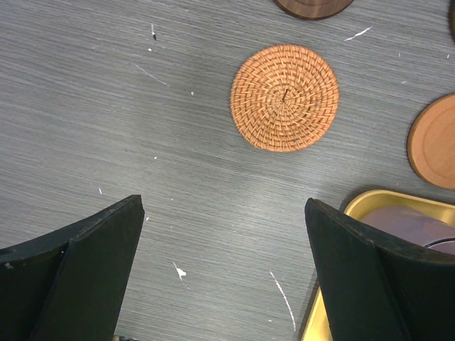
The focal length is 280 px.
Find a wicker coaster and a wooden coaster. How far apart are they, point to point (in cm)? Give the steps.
Wicker coaster: pixel (285, 88), depth: about 25.4 cm
Wooden coaster: pixel (431, 134), depth: about 25.6 cm
Gap in the image plane: about 14.3 cm
Depth gap = 25.6 - 25.4 = 0.2 cm
Distance = sqrt(gap in the image plane^2 + depth gap^2) = sqrt(14.3^2 + 0.2^2) = 14.3 cm
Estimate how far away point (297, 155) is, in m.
0.271
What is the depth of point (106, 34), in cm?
25.6
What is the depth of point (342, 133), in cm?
26.5
